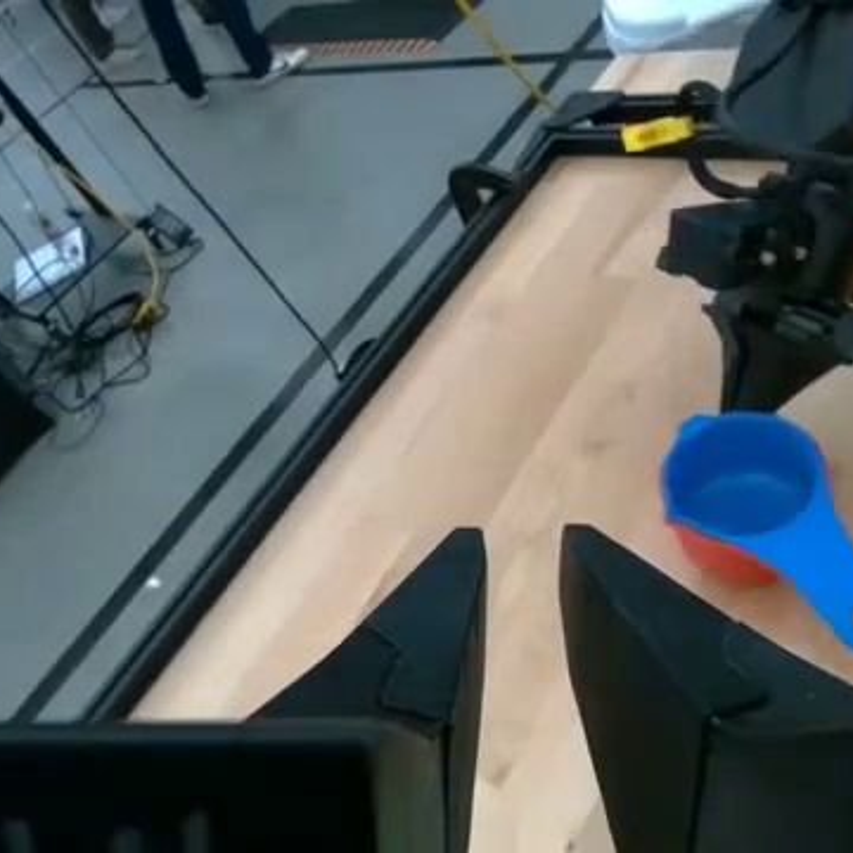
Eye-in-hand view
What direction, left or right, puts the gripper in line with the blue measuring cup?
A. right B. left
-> A. right
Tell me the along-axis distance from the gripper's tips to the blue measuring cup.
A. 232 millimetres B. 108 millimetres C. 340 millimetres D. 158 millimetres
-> A. 232 millimetres
